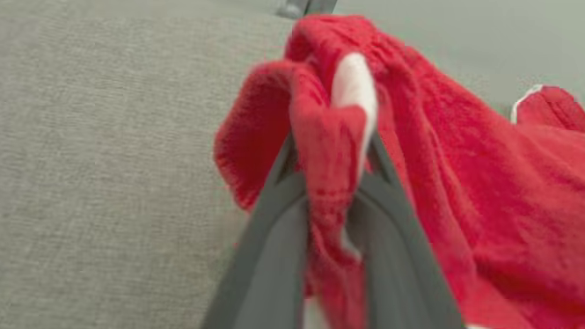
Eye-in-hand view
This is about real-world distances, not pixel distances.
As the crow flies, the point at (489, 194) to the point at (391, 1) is 536 mm.
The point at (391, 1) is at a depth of 626 mm.
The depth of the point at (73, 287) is 165 mm.
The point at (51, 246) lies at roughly 171 mm from the camera.
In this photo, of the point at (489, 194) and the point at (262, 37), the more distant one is the point at (262, 37).
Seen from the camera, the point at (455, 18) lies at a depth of 653 mm.
